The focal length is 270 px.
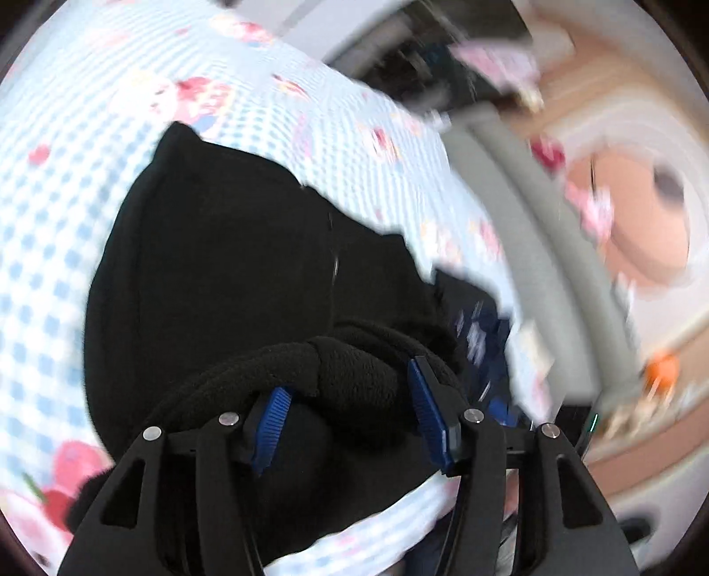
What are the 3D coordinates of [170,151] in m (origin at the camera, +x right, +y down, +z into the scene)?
(-0.208, -0.171, 0.241)

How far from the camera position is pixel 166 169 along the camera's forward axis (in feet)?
0.766

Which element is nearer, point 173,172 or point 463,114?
point 173,172

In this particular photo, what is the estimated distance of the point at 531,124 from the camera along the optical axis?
1.063 m

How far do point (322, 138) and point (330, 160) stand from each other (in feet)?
0.231

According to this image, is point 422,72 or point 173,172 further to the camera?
point 422,72

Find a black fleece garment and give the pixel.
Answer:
[231, 266]

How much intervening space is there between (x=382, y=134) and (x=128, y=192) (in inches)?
29.03

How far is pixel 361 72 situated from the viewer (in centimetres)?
145.4

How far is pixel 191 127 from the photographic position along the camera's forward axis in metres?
0.274

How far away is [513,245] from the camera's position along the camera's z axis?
0.927 metres

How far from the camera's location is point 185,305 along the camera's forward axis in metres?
0.210

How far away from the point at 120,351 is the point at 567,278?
1.201 metres

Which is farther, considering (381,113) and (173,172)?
(381,113)

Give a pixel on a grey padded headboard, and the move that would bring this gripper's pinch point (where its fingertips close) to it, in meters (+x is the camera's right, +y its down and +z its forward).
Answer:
(532, 213), offset (0.772, -0.386, 0.798)

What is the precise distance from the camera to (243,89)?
1.320ft

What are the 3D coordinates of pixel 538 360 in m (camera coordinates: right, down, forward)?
(0.594, 0.199, 0.694)

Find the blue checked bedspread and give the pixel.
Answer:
[58, 186]

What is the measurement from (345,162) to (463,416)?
578 millimetres

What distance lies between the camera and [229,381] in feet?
0.308
